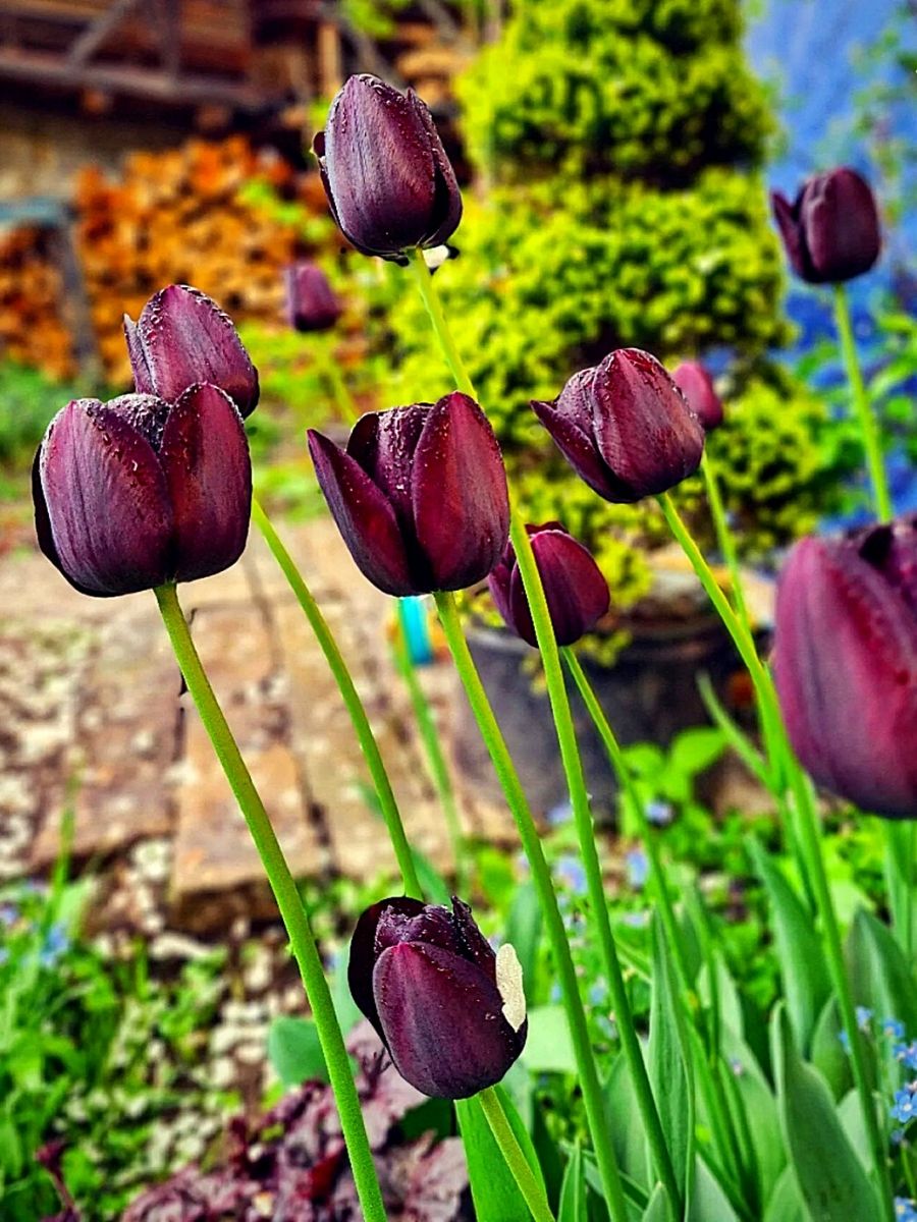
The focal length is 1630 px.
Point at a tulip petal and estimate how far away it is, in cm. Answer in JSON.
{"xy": [206, 481], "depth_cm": 45.8}
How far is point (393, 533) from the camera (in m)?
0.471
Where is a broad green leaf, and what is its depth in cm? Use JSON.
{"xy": [671, 1063], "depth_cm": 59.4}
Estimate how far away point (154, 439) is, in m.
0.466
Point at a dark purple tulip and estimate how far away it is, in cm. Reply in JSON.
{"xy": [142, 490], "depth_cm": 45.1}
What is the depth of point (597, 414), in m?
0.515
